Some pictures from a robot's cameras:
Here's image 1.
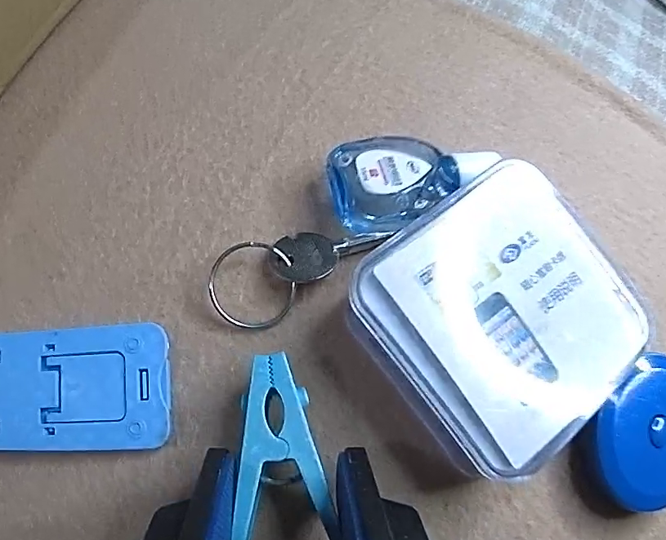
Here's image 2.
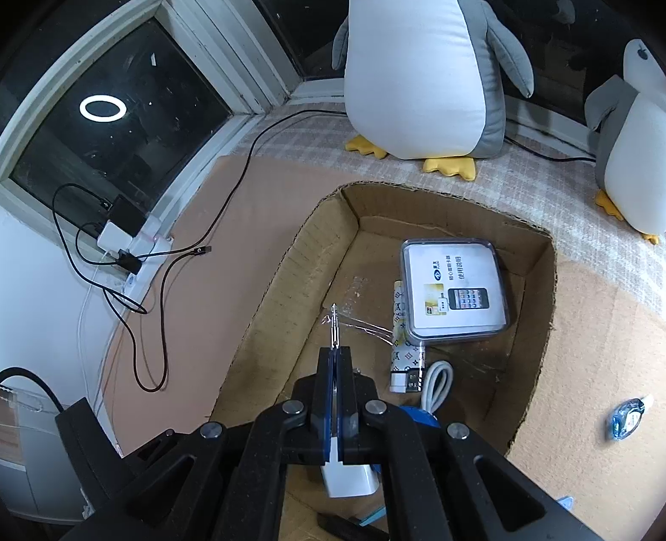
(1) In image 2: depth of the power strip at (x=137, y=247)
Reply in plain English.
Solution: The distance between the lens and the power strip at (x=137, y=247) is 326 mm.
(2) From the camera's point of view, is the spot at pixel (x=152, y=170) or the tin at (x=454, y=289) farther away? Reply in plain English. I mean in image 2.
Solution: Of the tin at (x=454, y=289) and the spot at pixel (x=152, y=170), the more distant from the viewpoint is the spot at pixel (x=152, y=170).
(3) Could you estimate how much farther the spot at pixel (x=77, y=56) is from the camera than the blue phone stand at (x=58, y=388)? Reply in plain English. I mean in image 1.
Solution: Seen from the camera, the spot at pixel (x=77, y=56) lies further off than the blue phone stand at (x=58, y=388) by about 51 mm.
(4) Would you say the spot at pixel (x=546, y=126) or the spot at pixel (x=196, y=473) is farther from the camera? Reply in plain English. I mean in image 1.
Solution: In terms of distance to the camera, between the spot at pixel (x=546, y=126) and the spot at pixel (x=196, y=473) the larger belongs to the spot at pixel (x=546, y=126).
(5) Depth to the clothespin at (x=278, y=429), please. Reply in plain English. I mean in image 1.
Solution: The camera sees the clothespin at (x=278, y=429) at a depth of 127 mm.
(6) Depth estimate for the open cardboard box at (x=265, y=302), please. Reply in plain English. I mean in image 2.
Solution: From the lens, the open cardboard box at (x=265, y=302) is about 175 mm away.
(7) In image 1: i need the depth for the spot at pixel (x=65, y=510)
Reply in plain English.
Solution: The camera is separated from the spot at pixel (x=65, y=510) by 121 mm.
